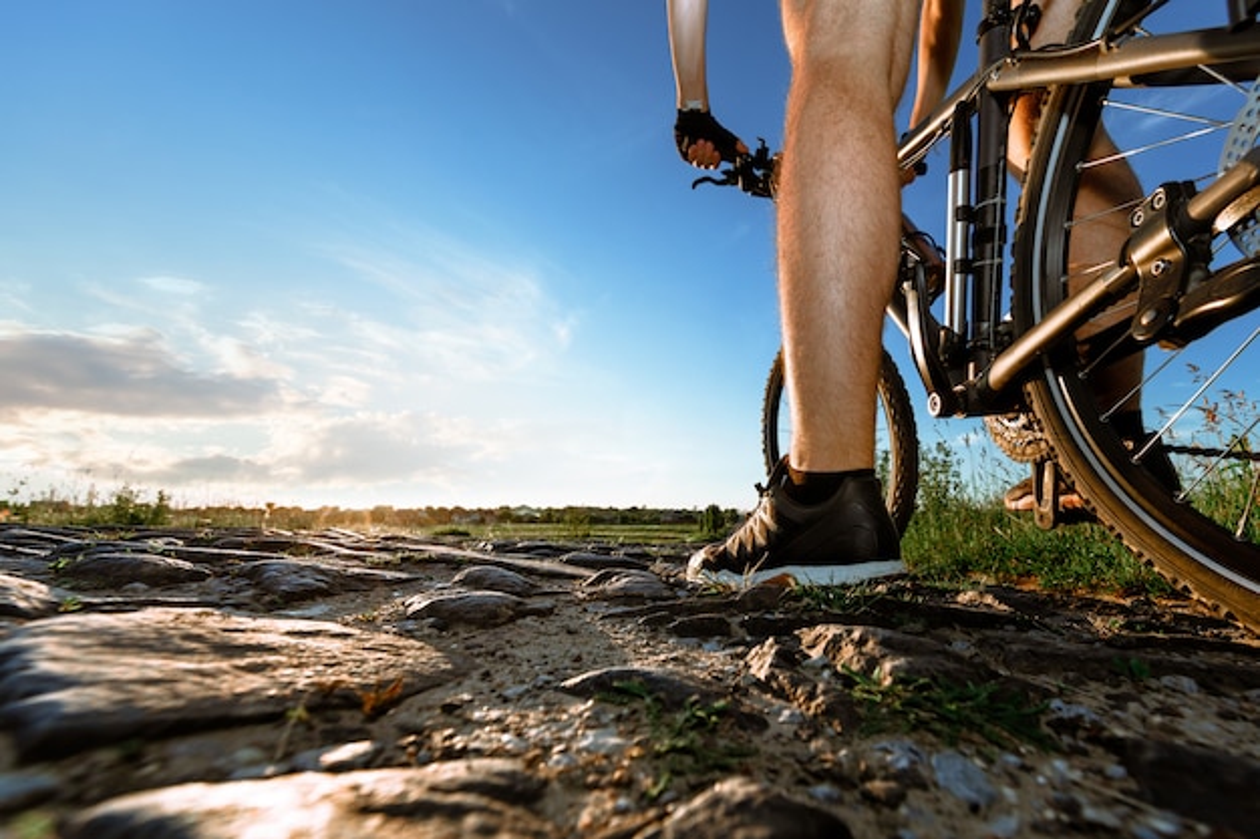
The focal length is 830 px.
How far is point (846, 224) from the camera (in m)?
0.789
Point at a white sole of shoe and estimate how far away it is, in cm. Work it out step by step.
Pixel: (810, 574)
Edge pixels: (693, 578), (904, 570)
Span in the image = √((904 − 693)² + (578 − 570)²) = 211 px
Physical span ≈ 20.1 cm
Distance = focal length × physical span ÷ span in the image = 830 × 20.1 ÷ 211 = 79.1 cm
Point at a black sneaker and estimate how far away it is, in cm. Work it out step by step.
Pixel: (808, 540)
Edge pixels: (691, 558), (894, 526)
Span in the image = √((894 − 691)² + (558 − 526)²) = 206 px
Physical span ≈ 20.0 cm
Distance = focal length × physical span ÷ span in the image = 830 × 20.0 ÷ 206 = 80.6 cm
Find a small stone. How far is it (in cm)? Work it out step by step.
Pixel: (133, 570)
Edge pixels: (61, 566), (212, 574)
Span in the image = √((212 − 61)² + (574 − 566)²) = 151 px
Physical span ≈ 17.2 cm
Distance = focal length × physical span ÷ span in the image = 830 × 17.2 ÷ 151 = 94.5 cm
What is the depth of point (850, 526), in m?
0.794
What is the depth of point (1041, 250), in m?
0.824
